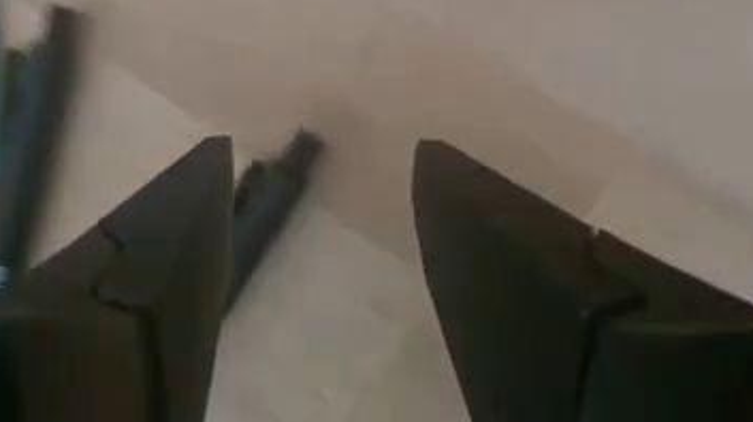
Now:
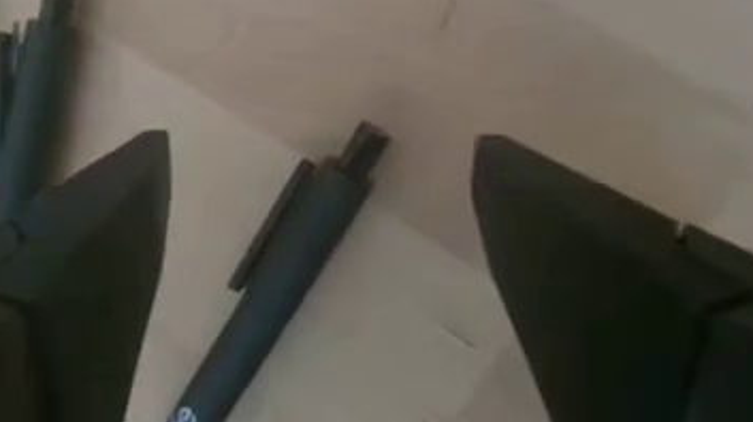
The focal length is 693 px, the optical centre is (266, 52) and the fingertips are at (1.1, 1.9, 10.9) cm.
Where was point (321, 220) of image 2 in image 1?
[265, 211]
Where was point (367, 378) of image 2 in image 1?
[304, 346]
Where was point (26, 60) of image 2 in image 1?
[32, 73]
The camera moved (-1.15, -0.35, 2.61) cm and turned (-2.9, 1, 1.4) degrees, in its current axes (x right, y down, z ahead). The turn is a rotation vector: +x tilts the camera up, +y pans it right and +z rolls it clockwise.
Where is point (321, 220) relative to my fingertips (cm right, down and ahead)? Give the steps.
Same point in image 1: (265, 211)
Lens distortion: small
Without the rotation = (265, 211) rotated by (2.9, -1, -1.4) degrees = (256, 175)
Shift in x = 256 - 321 = -65 px
Pixels from centre = 256 - 266 = -10 px
Depth = (focal length * move right - pixels from centre * move ahead) / shift = (693 * (-1.15) - (-10) * 2.61) / (-65) = (-796.95 - (-26.1)) / (-65) = -770.85 / (-65) = 11.9 cm
Right of the camera = (x - centre x) * depth / focal length = (321 - 266) * 11.9 / 693 = 0.9 cm
Down from the camera = (y - centre y) * depth / focal length = (220 - 52) * 11.9 / 693 = 2.9 cm
From the fingertips = (right, down, depth) - fingertips = (0.9, 2.9, 11.9) - (1.1, 1.9, 10.9) = (-0.2, 1.0, 1.0) cm
Would the fingertips close on that exact spot? maybe
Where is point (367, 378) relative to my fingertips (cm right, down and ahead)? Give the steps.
Same point in image 1: (304, 346)
Lens distortion: small
Without the rotation = (304, 346) rotated by (2.9, -1, -1.4) degrees = (298, 304)
Shift in y = 304 - 378 = -74 px
Pixels from centre = 304 - 52 = 252 px
Depth = (focal length * move down - pixels from centre * move ahead) / shift = (693 * (-0.35) - 252 * 2.61) / (-74) = (-242.55 - 657.72) / (-74) = -900.27 / (-74) = 12.2 cm
Right of the camera = (x - centre x) * depth / focal length = (367 - 266) * 12.2 / 693 = 1.8 cm
Down from the camera = (y - centre y) * depth / focal length = (378 - 52) * 12.2 / 693 = 5.7 cm
From the fingertips = (right, down, depth) - fingertips = (1.8, 5.7, 12.2) - (1.1, 1.9, 10.9) = (0.7, 3.8, 1.3) cm
Would the fingertips close on that exact spot? no
